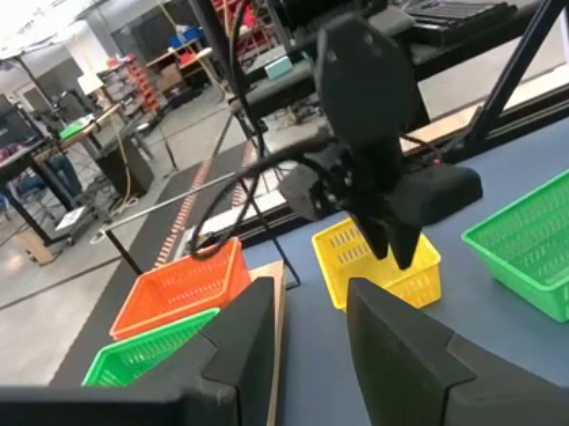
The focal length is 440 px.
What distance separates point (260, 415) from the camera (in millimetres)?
76

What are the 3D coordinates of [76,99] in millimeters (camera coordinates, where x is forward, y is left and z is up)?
(4305, 2072, 1133)

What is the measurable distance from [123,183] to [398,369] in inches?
167.45

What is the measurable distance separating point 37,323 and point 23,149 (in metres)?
1.531

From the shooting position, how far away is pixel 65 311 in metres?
2.786

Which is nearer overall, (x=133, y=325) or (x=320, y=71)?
(x=320, y=71)

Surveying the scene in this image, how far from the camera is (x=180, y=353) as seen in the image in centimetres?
6.6

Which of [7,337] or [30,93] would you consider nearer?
[7,337]

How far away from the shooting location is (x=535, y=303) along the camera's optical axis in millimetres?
386

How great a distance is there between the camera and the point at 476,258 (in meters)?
0.476

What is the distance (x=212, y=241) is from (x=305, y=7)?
1.749ft

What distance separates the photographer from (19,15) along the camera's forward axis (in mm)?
4145

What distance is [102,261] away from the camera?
3211mm

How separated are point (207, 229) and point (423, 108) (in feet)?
1.963

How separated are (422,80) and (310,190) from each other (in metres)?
0.807

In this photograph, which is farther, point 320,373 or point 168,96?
point 168,96

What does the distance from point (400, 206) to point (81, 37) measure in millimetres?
5012

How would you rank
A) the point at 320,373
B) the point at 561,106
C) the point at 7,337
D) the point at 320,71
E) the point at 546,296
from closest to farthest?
the point at 320,71
the point at 546,296
the point at 320,373
the point at 561,106
the point at 7,337

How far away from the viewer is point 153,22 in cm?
462.0

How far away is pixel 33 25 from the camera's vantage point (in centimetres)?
421.3

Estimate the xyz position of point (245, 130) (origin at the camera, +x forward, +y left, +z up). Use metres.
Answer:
(1.166, 0.103, 0.219)

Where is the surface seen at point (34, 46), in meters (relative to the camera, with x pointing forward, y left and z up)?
(4.209, 2.446, 1.630)

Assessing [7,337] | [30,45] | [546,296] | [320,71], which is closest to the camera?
[320,71]
